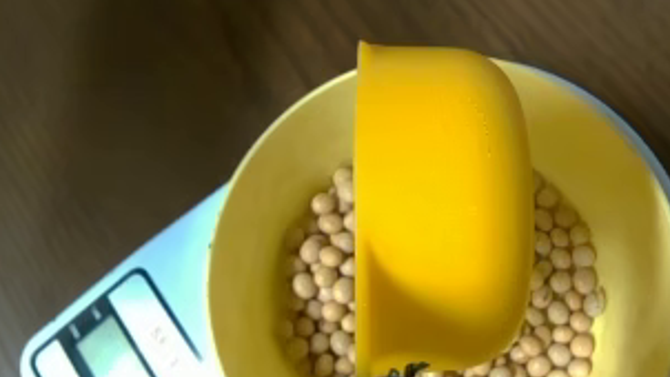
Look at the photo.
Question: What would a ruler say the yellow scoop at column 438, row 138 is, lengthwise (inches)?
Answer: 2.2

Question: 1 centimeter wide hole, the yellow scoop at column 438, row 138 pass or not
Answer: No

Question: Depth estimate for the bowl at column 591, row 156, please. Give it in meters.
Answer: 0.194

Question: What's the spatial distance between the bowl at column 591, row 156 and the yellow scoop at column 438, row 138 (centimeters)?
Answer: 9.3

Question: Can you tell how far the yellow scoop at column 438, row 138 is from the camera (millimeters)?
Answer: 116

